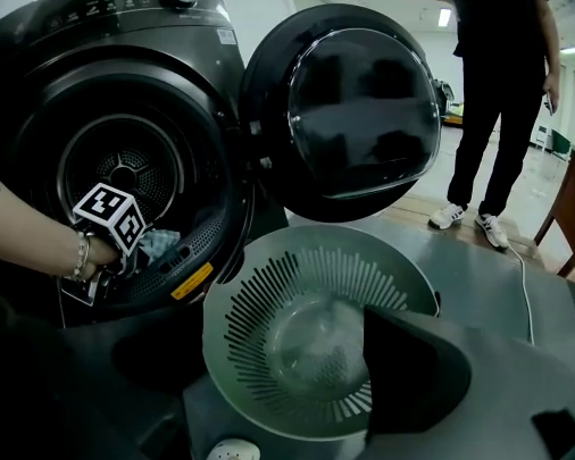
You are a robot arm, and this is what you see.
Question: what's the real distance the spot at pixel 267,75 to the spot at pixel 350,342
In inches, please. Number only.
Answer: 23.9

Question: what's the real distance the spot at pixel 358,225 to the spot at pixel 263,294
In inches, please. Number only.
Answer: 21.4

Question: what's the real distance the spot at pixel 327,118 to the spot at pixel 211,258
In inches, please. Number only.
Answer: 13.7

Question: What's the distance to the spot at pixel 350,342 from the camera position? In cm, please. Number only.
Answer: 40.0

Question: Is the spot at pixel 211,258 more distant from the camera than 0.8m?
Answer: No

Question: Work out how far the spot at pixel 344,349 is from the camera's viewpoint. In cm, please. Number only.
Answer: 39.2

